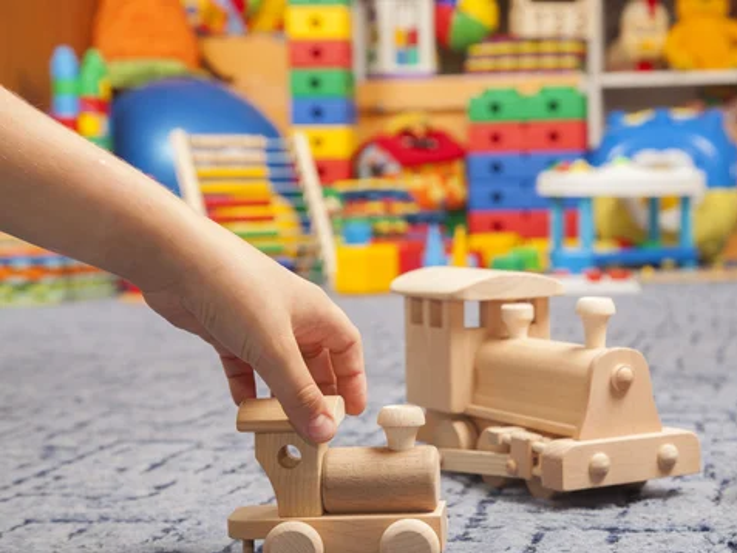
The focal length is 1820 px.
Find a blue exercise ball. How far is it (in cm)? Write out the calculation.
Pixel: (178, 111)
Edges: (113, 135), (254, 107)
Apparent span = √((254 − 113)² + (135 − 107)²) = 144 px
Real span ≈ 38.4 cm
Distance from the camera = focal length × real span / apparent span = 1820 × 38.4 / 144 = 485.3 cm
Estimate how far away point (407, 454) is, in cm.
214.9
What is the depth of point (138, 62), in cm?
517.3
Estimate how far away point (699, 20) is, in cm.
544.3
